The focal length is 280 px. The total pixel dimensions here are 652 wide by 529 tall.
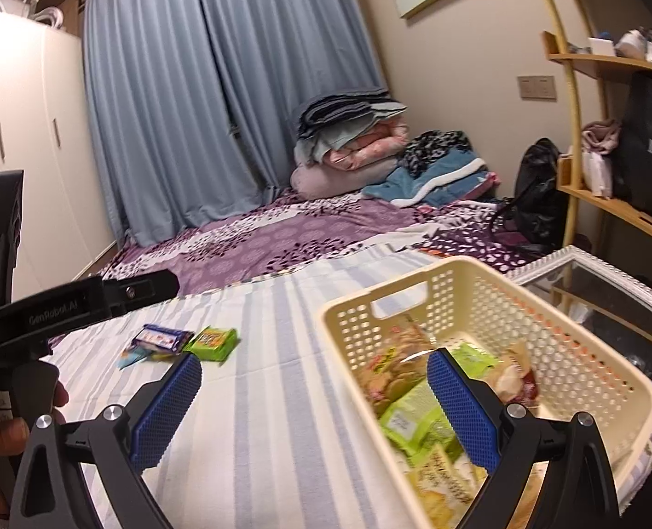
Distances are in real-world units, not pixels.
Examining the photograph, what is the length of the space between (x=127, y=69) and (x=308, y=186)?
135.4 cm

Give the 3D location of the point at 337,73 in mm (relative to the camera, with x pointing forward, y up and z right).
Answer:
(1506, 1220, 85)

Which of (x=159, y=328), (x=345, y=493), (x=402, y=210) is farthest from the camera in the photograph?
(x=402, y=210)

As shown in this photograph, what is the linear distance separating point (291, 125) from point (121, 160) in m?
1.069

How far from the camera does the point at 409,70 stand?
130.0 cm

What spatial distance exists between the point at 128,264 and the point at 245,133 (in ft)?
3.144

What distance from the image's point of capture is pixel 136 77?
109.7 centimetres

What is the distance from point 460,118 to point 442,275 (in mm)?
1179

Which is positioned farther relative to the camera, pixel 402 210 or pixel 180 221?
pixel 180 221

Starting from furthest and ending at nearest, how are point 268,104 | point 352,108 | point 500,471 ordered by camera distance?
point 268,104, point 352,108, point 500,471

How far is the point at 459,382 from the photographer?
8.5 cm

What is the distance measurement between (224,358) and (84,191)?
57.89 inches

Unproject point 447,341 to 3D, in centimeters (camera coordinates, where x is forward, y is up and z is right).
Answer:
(32.8, -9.7, 15.6)

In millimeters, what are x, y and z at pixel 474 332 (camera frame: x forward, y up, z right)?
(314, -84, 187)

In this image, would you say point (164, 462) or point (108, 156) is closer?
point (164, 462)

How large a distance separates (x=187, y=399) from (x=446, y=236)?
84.4cm

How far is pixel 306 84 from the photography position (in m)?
1.523

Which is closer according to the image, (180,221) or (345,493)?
(345,493)

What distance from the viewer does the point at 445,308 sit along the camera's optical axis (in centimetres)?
32.2

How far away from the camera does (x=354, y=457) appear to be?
0.221 meters

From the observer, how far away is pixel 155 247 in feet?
4.541

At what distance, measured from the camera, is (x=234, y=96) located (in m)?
1.302

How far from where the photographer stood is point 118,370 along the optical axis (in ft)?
1.334
